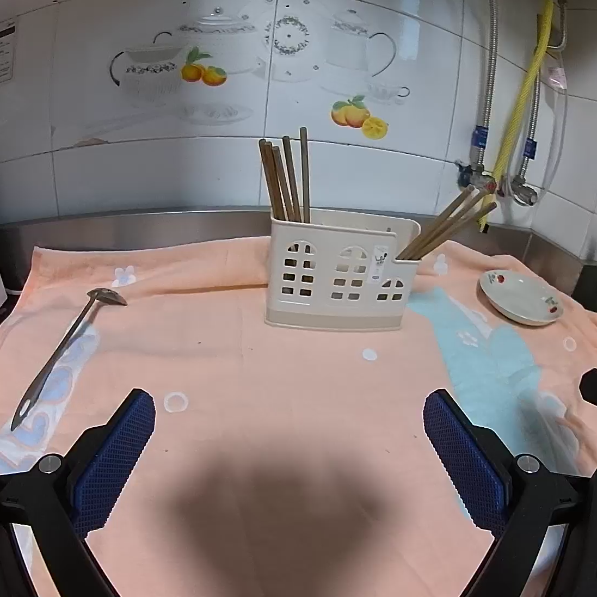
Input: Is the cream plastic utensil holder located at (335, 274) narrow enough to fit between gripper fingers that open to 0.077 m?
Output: nope
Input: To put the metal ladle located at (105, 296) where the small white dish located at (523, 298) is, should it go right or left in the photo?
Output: right
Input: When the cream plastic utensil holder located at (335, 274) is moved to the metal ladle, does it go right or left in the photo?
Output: left
